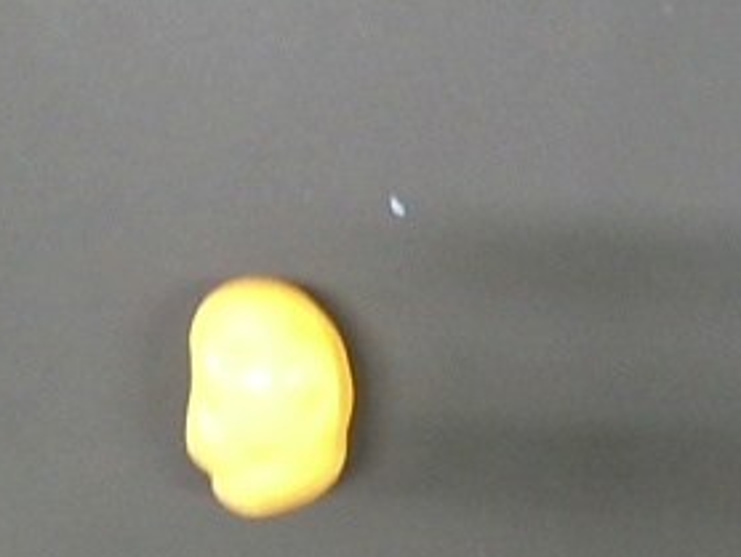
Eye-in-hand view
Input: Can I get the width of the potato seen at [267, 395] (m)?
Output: 0.065
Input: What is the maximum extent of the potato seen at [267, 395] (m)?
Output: 0.094
